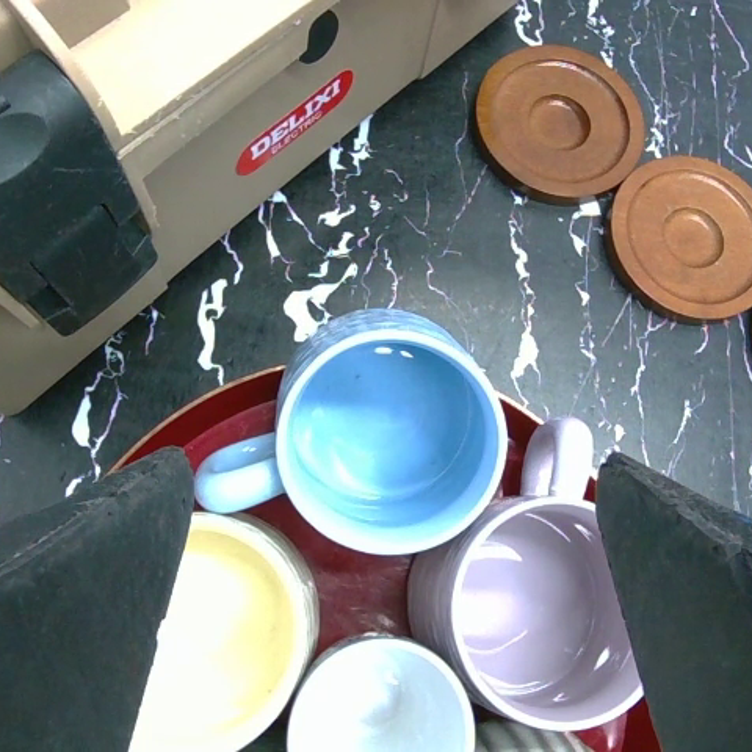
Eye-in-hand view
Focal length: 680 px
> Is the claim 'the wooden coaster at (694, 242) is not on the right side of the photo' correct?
no
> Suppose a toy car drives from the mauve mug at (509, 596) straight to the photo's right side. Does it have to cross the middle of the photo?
no
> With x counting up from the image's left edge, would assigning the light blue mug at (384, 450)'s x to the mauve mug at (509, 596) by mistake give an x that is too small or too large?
too small
